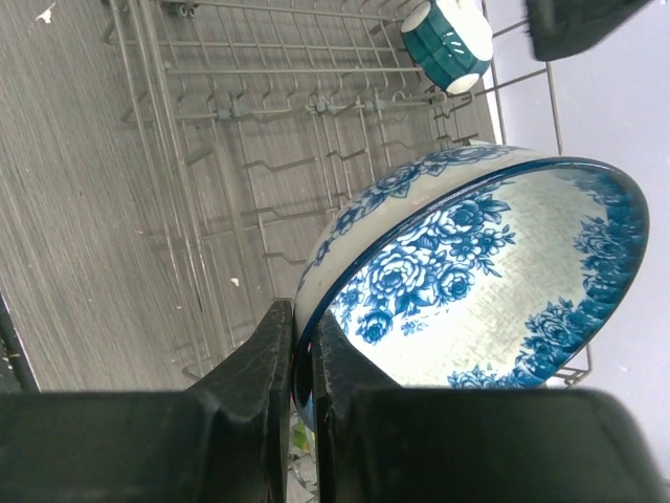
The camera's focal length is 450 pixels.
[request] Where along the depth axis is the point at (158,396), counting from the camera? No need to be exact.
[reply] 3 centimeters
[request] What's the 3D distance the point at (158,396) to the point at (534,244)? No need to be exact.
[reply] 17 centimeters
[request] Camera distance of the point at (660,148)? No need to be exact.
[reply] 62 centimeters
